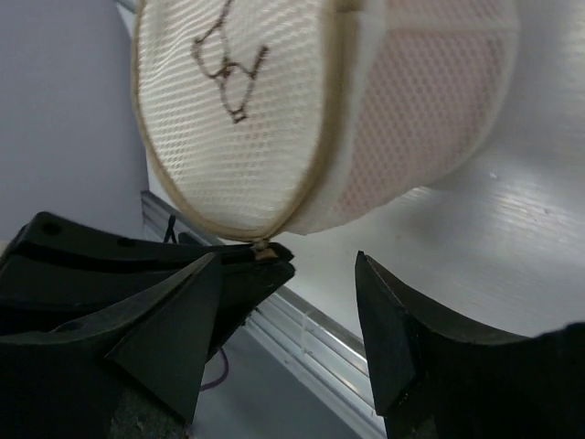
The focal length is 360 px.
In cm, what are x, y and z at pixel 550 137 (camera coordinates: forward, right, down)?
(18.5, 13.1, -4.2)

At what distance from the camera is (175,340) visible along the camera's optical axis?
9.5 cm

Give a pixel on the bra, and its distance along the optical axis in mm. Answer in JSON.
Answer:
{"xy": [430, 101], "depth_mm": 145}

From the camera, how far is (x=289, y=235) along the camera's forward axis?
1.239 ft

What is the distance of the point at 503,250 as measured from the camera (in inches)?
8.46

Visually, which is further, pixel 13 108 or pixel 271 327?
pixel 13 108

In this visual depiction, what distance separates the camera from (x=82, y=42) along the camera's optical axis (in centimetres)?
58.6

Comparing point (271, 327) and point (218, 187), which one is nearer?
point (218, 187)

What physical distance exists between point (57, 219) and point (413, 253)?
0.22 metres

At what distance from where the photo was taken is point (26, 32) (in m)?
0.54

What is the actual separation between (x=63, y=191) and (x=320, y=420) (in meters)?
0.57

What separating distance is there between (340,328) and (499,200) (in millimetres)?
194

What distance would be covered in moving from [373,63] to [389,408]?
107 millimetres

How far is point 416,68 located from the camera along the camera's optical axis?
0.438ft

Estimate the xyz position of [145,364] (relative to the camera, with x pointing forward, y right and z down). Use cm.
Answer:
(7.7, -3.3, 3.2)

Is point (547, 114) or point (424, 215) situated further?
point (424, 215)

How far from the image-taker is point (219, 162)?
0.590 feet

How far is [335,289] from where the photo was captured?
340 mm
